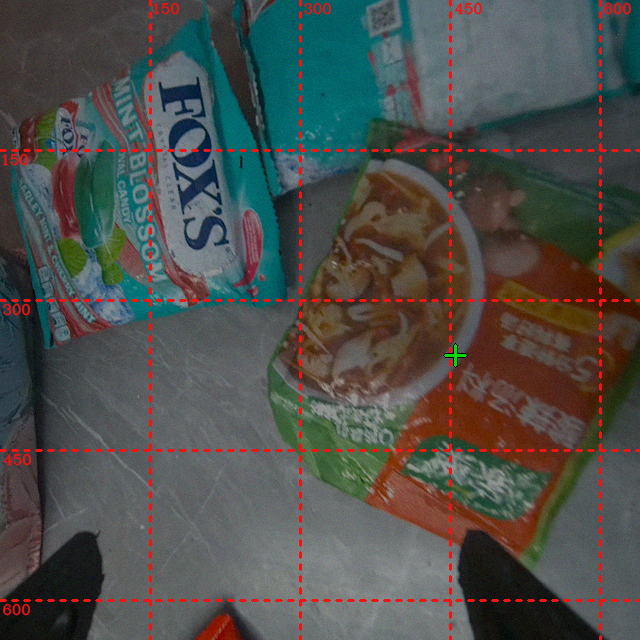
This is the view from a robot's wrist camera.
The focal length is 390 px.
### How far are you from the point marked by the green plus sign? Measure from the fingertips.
I estimate 0.099 metres.

